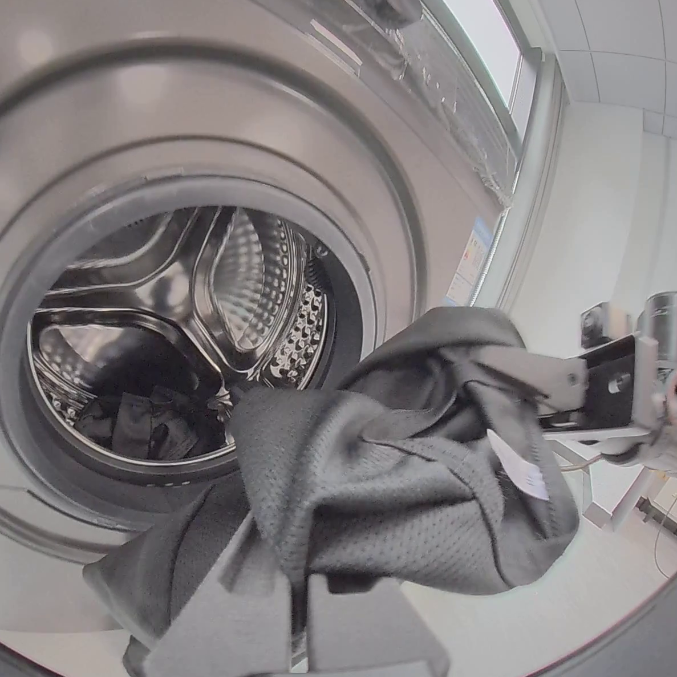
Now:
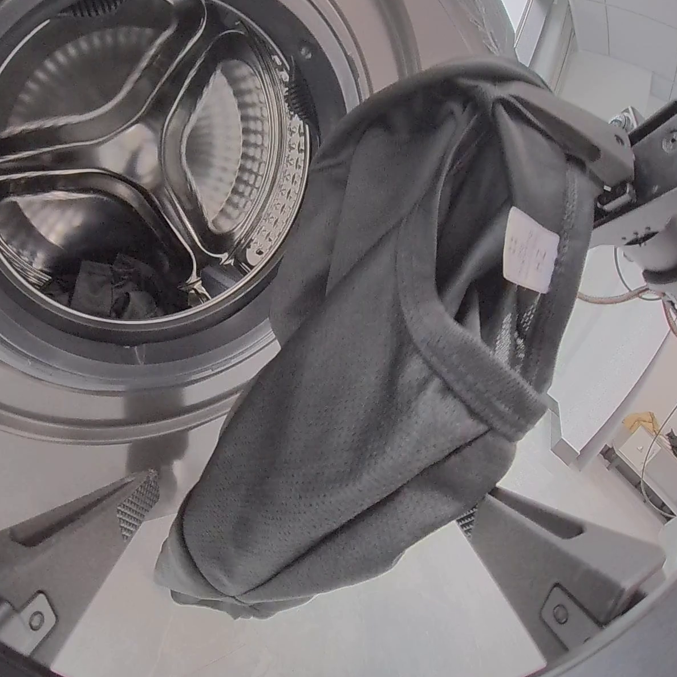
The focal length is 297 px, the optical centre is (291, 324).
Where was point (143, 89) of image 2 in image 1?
[172, 233]
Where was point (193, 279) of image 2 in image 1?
[222, 393]
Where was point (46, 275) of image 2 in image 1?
[87, 393]
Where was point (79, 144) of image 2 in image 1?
[115, 285]
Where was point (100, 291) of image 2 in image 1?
[140, 420]
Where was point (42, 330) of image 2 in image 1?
[100, 486]
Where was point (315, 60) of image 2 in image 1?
[328, 260]
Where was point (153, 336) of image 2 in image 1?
[190, 475]
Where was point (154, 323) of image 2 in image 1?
[191, 462]
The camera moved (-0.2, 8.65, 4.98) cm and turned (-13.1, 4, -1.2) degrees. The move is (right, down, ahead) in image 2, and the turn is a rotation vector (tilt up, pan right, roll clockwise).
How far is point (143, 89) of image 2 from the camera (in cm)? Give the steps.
Same point in image 1: (172, 233)
Lens distortion: too large to triangulate
Depth ~ 30.3 cm
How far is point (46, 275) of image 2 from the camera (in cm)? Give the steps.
Same point in image 1: (87, 393)
Lens distortion: too large to triangulate
Depth ~ 37.7 cm
